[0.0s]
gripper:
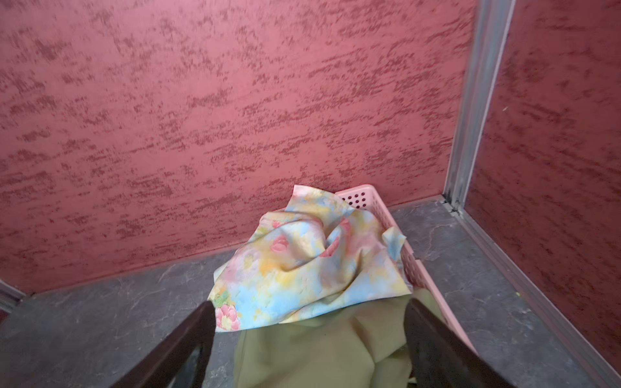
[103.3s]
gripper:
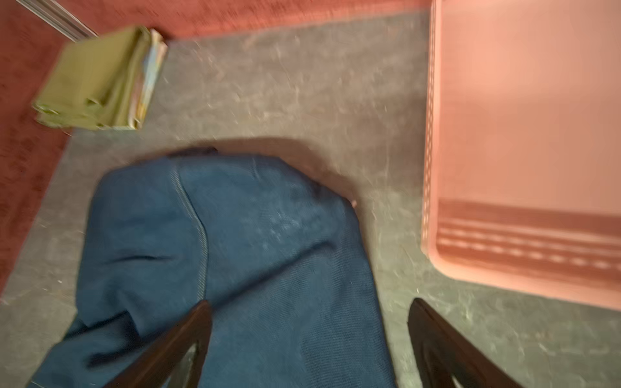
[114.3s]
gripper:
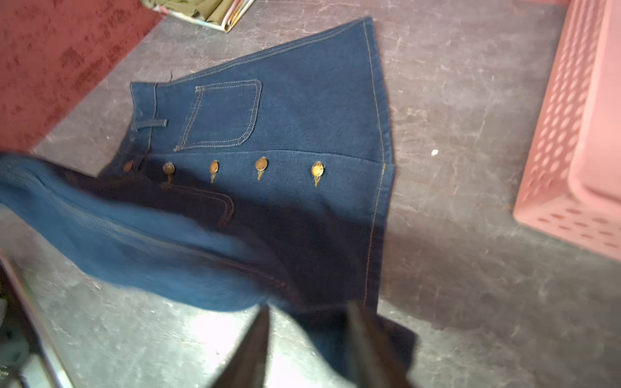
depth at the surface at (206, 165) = 31 centimeters.
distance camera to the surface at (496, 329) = 19 centimeters.
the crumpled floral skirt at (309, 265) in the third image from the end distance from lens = 29 centimeters.
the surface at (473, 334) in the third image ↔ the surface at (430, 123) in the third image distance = 22 centimeters.
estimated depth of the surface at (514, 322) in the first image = 31 centimeters.
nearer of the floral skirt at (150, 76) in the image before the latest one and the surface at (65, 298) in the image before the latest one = The surface at (65, 298) in the image before the latest one.
